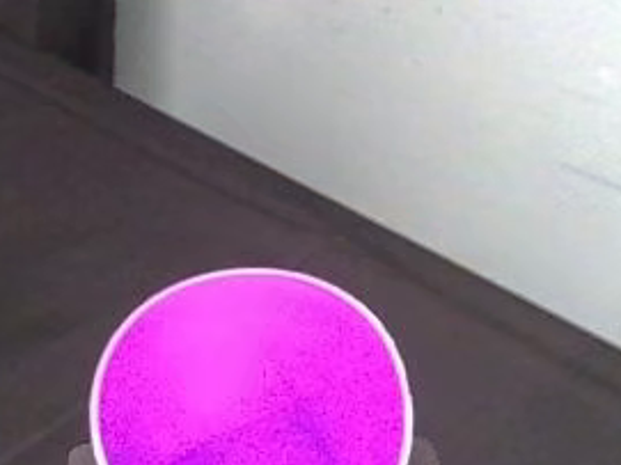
Operator: Is the point at x=200, y=46 further back in the scene than the point at x=218, y=326?
Robot: yes
Operator: What's the z-distance of the point at x=223, y=324 from the camera? Roughly is fine.
Robot: 0.18 m
Operator: Which one is deeper in the image, the point at x=567, y=62 or the point at x=523, y=399?
Robot: the point at x=567, y=62
Operator: which is nearer, the point at x=321, y=76 or the point at x=603, y=113
Robot: the point at x=603, y=113
